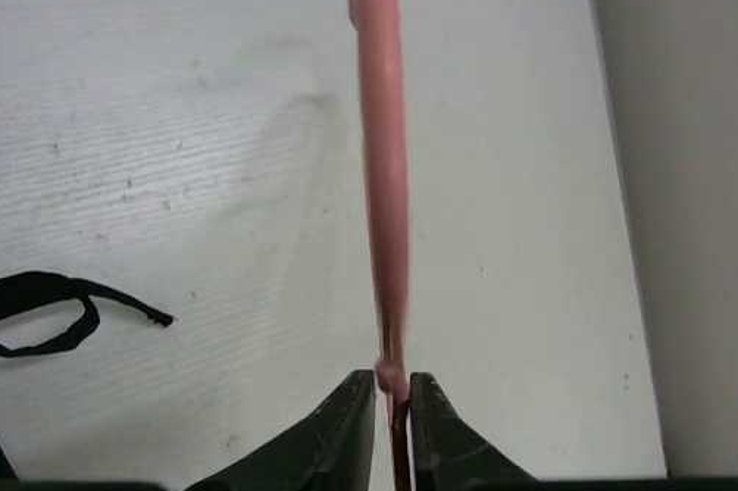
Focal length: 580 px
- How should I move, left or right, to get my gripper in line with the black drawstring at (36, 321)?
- From what I can see, left.
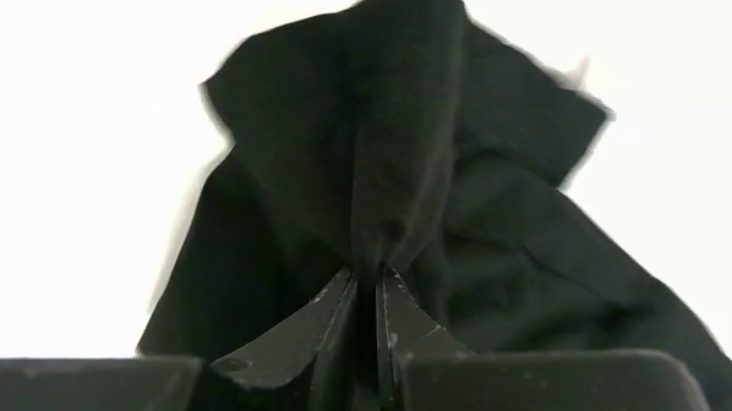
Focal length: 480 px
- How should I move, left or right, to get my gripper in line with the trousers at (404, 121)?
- From what I can see, right.
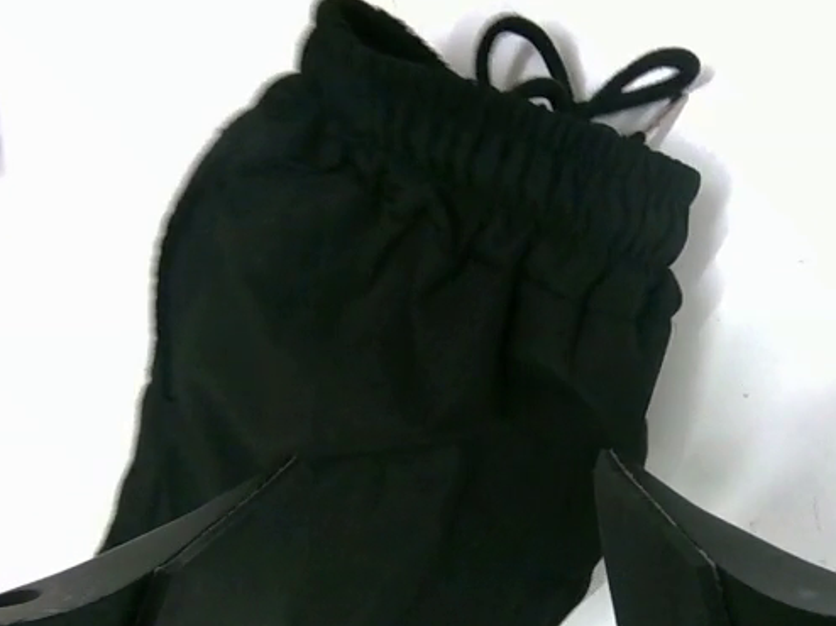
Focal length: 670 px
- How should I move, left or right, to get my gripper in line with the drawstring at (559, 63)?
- From what I can see, right.
